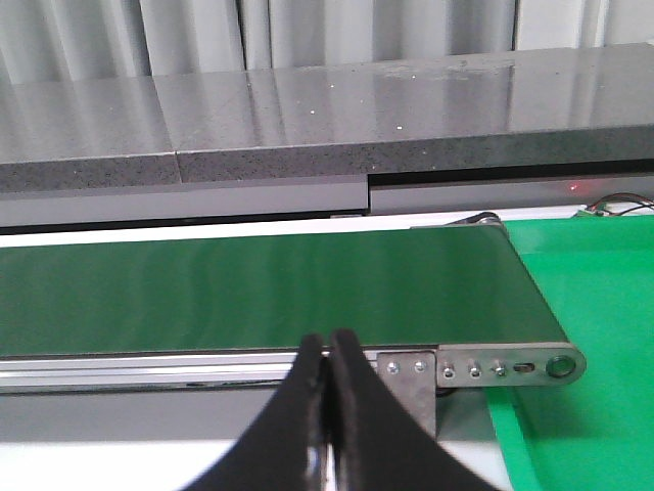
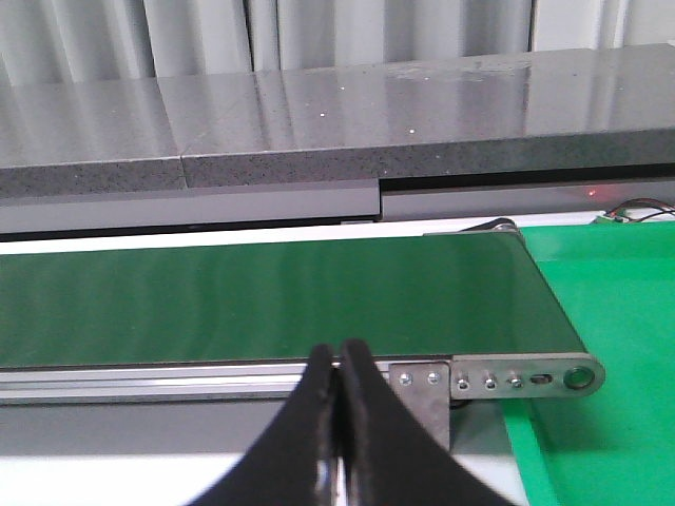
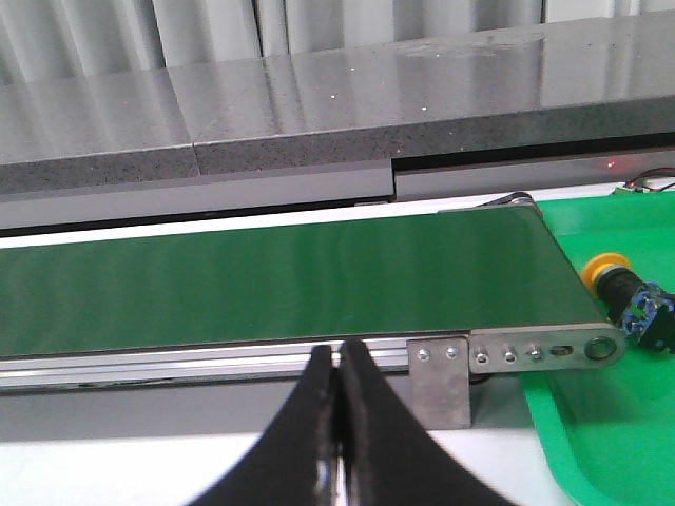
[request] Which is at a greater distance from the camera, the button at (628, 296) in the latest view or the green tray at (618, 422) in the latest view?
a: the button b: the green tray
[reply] a
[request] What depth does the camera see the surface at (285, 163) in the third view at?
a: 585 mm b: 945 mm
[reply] a
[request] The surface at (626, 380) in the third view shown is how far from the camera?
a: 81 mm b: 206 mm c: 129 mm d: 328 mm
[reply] d
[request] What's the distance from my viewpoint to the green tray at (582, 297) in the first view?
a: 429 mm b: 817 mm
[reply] a
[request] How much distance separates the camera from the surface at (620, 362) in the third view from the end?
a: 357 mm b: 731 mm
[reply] a
